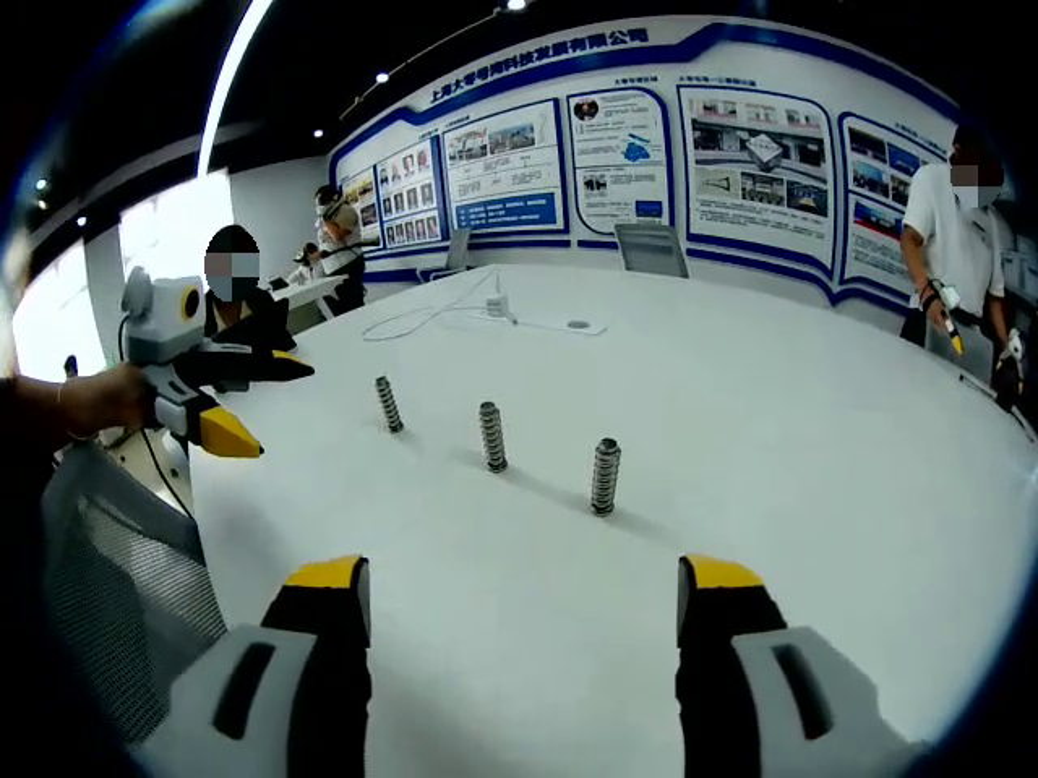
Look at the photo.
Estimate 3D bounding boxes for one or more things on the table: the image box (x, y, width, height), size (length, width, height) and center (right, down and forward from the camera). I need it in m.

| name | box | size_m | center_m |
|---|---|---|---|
| metal spring | [590, 438, 31, 77] | [0.016, 0.009, 0.056] | [0.055, 0.059, 0.209] |

